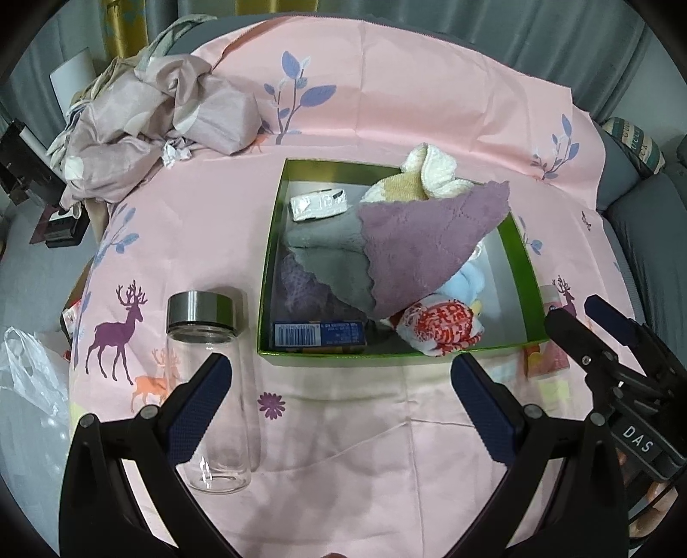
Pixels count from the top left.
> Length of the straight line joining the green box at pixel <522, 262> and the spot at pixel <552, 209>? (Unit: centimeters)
Somewhere around 30.3 centimeters.
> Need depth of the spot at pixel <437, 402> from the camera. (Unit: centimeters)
Somewhere near 22.5 centimeters.
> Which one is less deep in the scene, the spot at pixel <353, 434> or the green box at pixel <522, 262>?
The spot at pixel <353, 434>, it seems.
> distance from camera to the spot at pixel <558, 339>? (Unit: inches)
Close to 4.1 inches.
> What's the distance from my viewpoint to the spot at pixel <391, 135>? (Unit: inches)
Roughly 16.4 inches.
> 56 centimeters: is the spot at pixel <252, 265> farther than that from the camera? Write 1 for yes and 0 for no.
0
